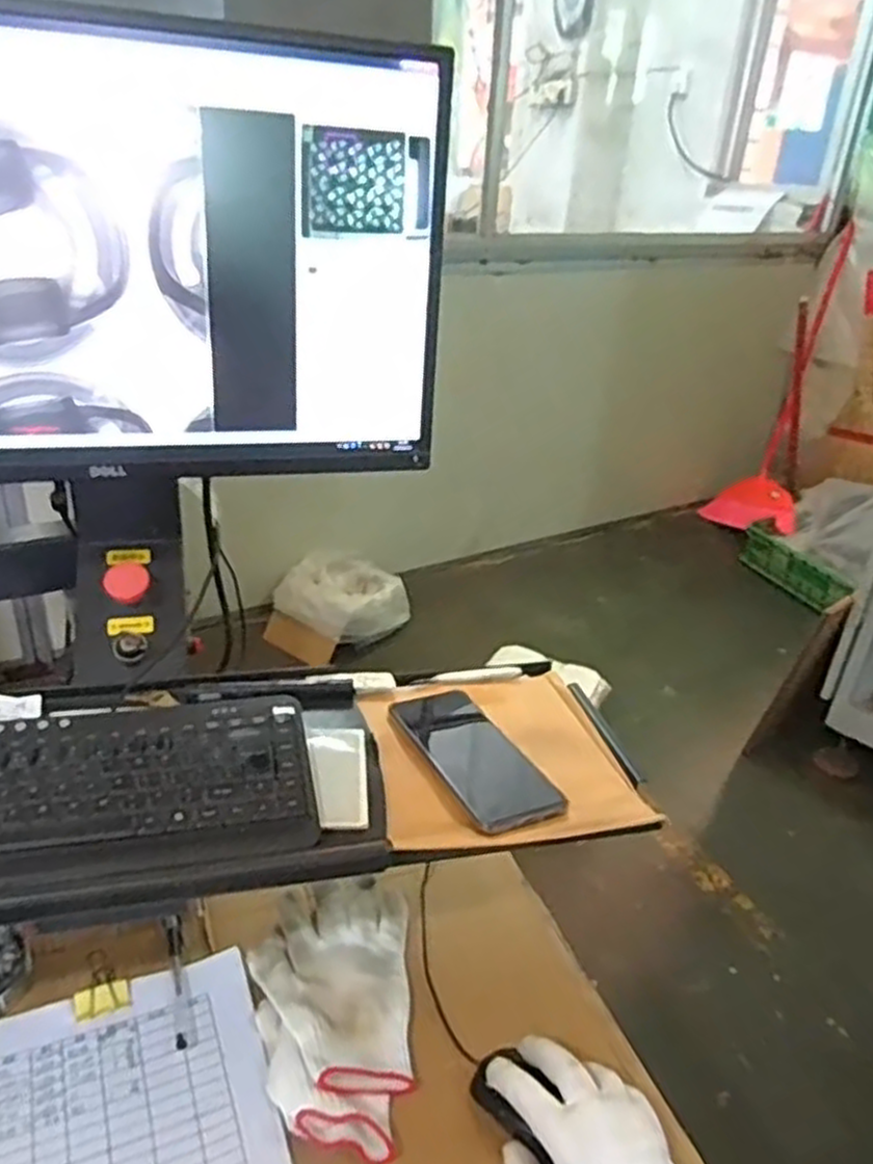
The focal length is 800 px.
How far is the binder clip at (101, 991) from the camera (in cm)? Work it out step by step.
Edge pixels: (101, 951), (101, 1018)
Actual size across the line of sight ~ 5.3 cm
Size in the image = 1018 - 951 = 67 px
Depth = focal length * actual size / size in the image = 800 * 5.3 / 67 = 63.3 cm
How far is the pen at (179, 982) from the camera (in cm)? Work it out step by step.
Edge pixels: (171, 914), (186, 1049)
Actual size across the line of sight ~ 11.0 cm
Size in the image = sqrt((186 - 171)**2 + (1049 - 914)**2) = 136 px
Depth = focal length * actual size / size in the image = 800 * 11.0 / 136 = 64.7 cm
